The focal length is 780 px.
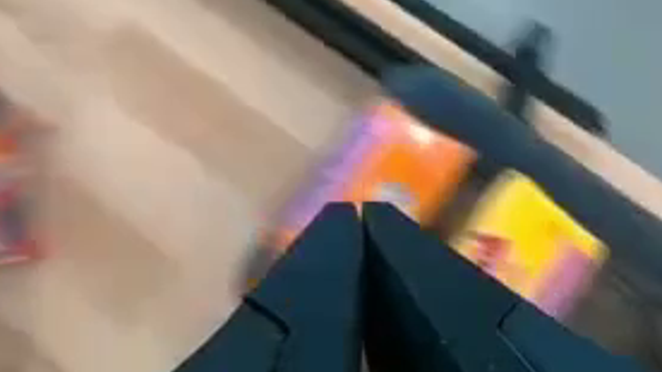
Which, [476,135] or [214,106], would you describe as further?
[214,106]

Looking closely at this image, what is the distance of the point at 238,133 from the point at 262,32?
0.06 meters

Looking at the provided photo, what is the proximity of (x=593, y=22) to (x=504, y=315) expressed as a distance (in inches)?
53.78

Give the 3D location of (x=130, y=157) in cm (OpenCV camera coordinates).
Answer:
(-10.8, -1.6, 41.4)

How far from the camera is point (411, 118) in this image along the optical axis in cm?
29.5

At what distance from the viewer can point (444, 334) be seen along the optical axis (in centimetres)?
7.0

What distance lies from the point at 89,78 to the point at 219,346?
383 millimetres

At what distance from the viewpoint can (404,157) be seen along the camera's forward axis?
0.945 feet

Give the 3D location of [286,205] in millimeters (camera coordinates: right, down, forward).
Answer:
(-24, 10, 415)

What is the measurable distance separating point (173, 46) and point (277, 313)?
0.38 m

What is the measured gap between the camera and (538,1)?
4.377 feet

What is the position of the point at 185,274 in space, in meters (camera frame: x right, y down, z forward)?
(-0.075, 0.045, 0.404)

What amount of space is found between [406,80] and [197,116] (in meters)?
0.13

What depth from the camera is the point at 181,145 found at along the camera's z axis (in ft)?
1.37

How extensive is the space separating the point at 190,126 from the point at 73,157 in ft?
0.21

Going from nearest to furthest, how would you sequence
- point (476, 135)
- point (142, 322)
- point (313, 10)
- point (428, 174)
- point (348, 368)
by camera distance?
point (348, 368) < point (428, 174) < point (476, 135) < point (142, 322) < point (313, 10)

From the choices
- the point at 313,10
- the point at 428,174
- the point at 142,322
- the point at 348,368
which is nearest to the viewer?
the point at 348,368

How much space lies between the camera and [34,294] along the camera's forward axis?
1.299ft

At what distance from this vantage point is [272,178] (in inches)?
16.41

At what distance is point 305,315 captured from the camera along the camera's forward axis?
73 millimetres

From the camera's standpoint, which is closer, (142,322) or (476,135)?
(476,135)

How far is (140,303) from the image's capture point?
399 mm

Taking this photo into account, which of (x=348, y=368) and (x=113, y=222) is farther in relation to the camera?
(x=113, y=222)
